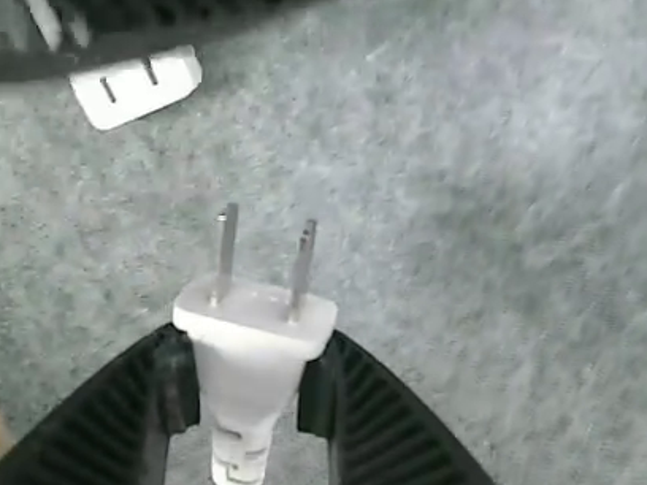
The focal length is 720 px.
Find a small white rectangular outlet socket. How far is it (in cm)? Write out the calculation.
Position in the image: (137, 91)
Opposite edges: (80, 104), (201, 74)
Size in pixels = √((201 - 80)² + (104 - 74)²) = 125 px
Physical size ≈ 3.3 cm
Depth = focal length · physical size / size in pixels = 720 · 3.3 / 125 = 19.0 cm
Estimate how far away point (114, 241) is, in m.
0.230
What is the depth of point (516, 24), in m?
0.205
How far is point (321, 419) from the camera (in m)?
0.119
